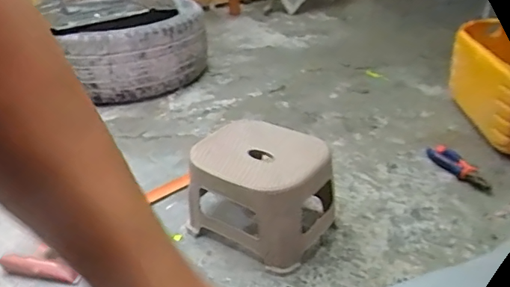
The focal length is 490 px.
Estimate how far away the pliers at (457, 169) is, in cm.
119.8
